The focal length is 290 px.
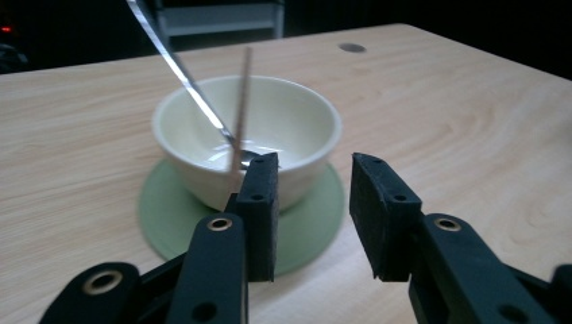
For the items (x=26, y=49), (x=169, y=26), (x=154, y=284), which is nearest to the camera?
(x=154, y=284)

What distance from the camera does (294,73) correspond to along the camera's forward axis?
16.53 inches

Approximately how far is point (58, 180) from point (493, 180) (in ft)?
1.228

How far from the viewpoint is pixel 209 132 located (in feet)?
0.772

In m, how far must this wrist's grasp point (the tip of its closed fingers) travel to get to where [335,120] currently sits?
0.094

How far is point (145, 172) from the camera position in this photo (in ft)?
0.797

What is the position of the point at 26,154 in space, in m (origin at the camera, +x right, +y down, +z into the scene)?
(-0.220, -0.007, 0.246)

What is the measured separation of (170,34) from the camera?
5.189 feet

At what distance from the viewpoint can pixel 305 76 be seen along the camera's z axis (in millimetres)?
414

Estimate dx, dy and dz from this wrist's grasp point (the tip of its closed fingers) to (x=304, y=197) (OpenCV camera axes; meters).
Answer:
(0.004, 0.020, 0.115)

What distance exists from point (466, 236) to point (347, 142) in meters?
0.240

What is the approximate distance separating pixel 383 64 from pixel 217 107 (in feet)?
1.121

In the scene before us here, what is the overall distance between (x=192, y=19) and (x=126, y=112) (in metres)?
1.542

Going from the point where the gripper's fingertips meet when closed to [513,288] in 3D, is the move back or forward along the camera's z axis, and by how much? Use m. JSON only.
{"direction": "back", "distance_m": 0.064}

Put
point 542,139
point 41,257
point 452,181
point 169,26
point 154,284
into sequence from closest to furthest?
1. point 154,284
2. point 41,257
3. point 452,181
4. point 542,139
5. point 169,26

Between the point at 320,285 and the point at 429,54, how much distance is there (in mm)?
512

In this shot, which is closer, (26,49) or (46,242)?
(46,242)

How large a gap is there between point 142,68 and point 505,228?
0.440m

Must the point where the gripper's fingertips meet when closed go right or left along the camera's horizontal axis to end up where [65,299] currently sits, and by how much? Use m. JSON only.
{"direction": "left", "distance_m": 0.048}

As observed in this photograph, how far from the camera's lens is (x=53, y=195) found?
0.216 meters

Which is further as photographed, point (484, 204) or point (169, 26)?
point (169, 26)

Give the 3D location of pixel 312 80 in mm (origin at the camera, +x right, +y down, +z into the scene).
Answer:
(36, -114, 406)

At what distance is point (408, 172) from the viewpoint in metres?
0.270

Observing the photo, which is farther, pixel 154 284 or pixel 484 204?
pixel 484 204

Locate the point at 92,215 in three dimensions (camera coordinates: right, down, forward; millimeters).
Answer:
(-137, 37, 206)

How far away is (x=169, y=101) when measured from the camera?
199 mm

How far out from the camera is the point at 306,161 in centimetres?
15.8
